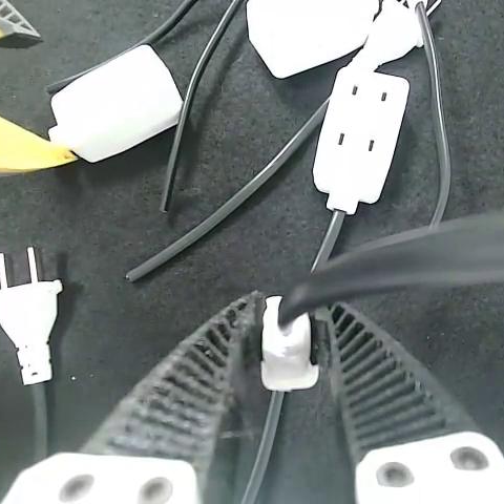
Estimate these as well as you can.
1. Compared to 0.5 inches, is the white connector block seen at (366, 104) wider? (yes/no)
Yes
2. Of the small white connector seen at (288, 370) and the white connector block seen at (366, 104), which has the smaller depth? Answer in a sentence.
The small white connector is in front.
3. What is the longest measurement of the white connector block seen at (366, 104)? Tell me briefly.
About 2.2 inches, I think.
